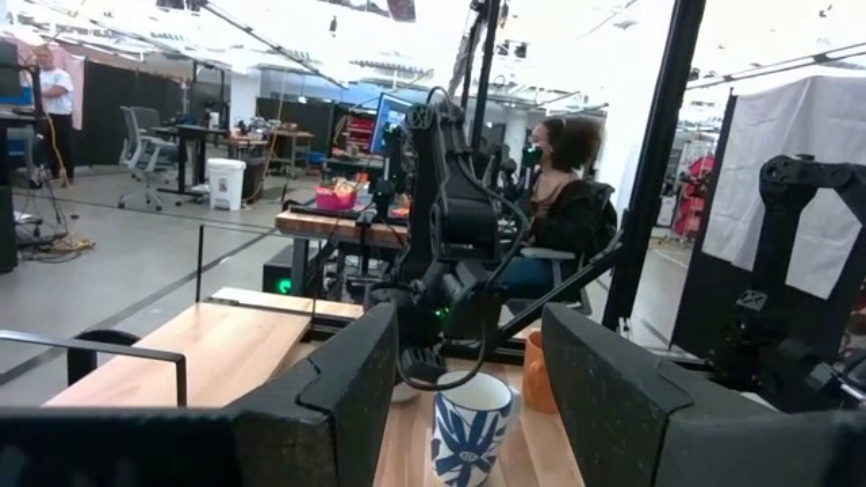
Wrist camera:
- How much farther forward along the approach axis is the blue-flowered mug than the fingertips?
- around 0.252 m
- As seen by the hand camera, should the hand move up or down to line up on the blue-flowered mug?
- down
